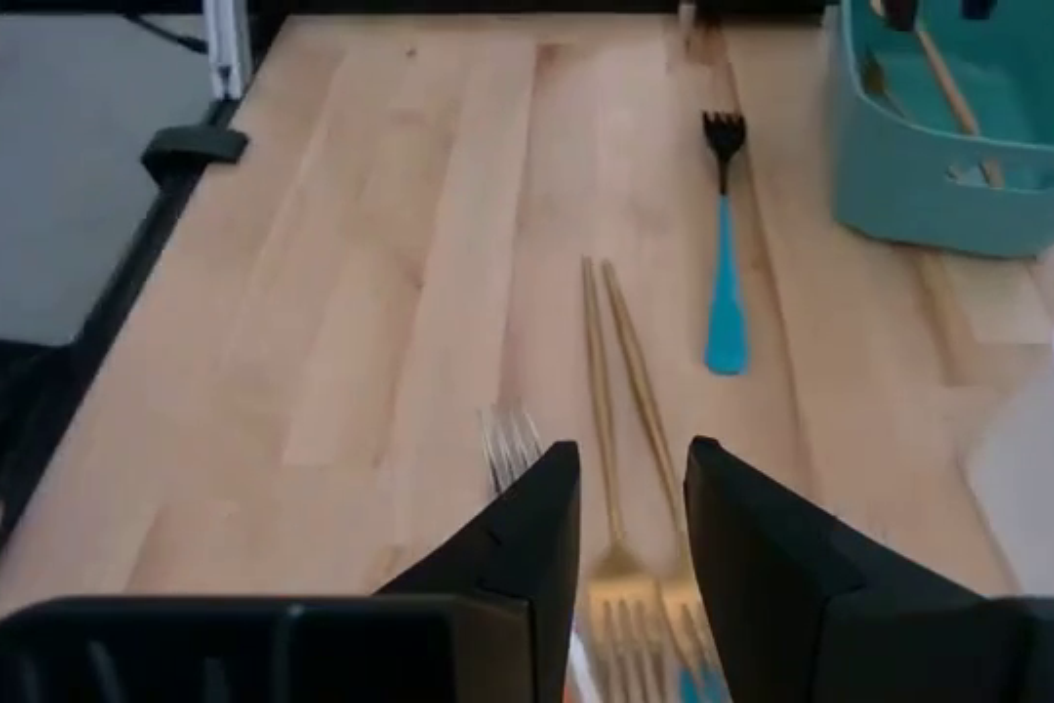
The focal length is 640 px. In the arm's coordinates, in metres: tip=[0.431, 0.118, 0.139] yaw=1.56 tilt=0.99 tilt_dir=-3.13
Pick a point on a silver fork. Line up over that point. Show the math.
Silver fork: at (512, 446)
Where the gripper would land: (617, 648)
Offset right in the image ≈ -0.044 m
Offset up in the image ≈ 0.082 m
Image right, in the arm's axes = (cos(yaw), sin(yaw)) = (cos(1.56), sin(1.56)) = (0.011, 1.000)
Image up, in the arm's axes = (-sin(yaw), cos(yaw)) = (-1.000, 0.011)
Move = offset right × image right + offset up × image up = -0.044 × (0.011, 1.000) + 0.082 × (-1.000, 0.011) = (-0.082, -0.043) m
New position = tip + move = (0.431, 0.118) + (-0.082, -0.043) = (0.349, 0.075) m
Length of the move = √((-0.082)² + (-0.043)²) = 0.093 m
Already lined up (within 0.02 m)? 0.093 ≥ 0.02, so no
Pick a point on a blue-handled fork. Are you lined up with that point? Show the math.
Blue-handled fork: at (725, 293)
Where the gripper would land: (617, 648)
Offset right in the image ≈ 0.059 m
Offset up in the image ≈ 0.167 m
Image right, in the arm's axes = (cos(yaw), sin(yaw)) = (cos(1.56), sin(1.56)) = (0.011, 1.000)
Image up, in the arm's axes = (-sin(yaw), cos(yaw)) = (-1.000, 0.011)
Move = offset right × image right + offset up × image up = 0.059 × (0.011, 1.000) + 0.167 × (-1.000, 0.011) = (-0.166, 0.061) m
New position = tip + move = (0.431, 0.118) + (-0.166, 0.061) = (0.265, 0.179) m
Length of the move = √((-0.166)² + 0.061²) = 0.177 m
Lined up (within 0.02 m)? 0.177 ≥ 0.02, so no
